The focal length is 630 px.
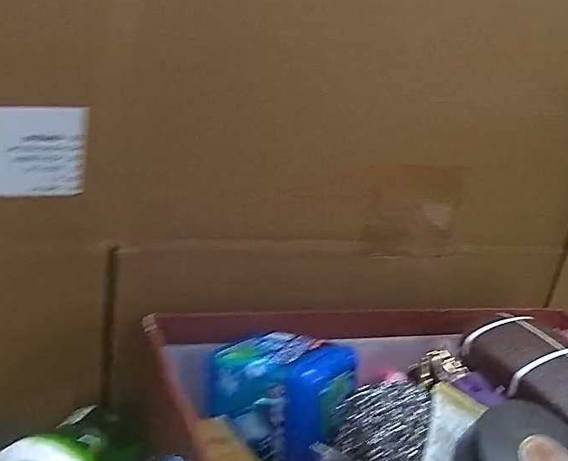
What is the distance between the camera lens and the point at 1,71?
0.792 feet

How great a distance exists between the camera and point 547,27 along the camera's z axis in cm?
34.8

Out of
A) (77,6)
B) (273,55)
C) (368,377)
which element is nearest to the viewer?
(77,6)

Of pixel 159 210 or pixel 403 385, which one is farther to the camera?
pixel 159 210

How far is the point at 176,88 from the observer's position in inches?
10.87

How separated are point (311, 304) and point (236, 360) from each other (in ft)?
0.294

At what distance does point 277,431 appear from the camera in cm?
26.0

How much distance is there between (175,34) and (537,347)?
0.234 m

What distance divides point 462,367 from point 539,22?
0.215 metres

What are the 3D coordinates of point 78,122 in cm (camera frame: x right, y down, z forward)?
(-9.1, -4.9, 26.4)

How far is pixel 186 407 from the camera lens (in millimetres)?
225

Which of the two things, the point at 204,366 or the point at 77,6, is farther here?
the point at 204,366

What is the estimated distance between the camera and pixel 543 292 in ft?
1.468

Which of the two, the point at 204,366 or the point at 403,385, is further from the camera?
the point at 204,366

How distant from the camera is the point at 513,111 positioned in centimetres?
36.5

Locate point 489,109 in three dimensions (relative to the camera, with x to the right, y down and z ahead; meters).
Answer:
(0.120, -0.074, 0.355)

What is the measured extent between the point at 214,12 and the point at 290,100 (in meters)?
0.059

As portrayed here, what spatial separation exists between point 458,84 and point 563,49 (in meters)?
0.088

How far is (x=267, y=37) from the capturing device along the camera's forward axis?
0.930 feet

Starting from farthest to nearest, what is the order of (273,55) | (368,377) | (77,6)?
(368,377), (273,55), (77,6)

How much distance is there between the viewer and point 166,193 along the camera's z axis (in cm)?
29.4

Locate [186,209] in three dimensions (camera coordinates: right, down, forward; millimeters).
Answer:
(-47, -11, 301)

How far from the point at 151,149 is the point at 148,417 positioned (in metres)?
0.126
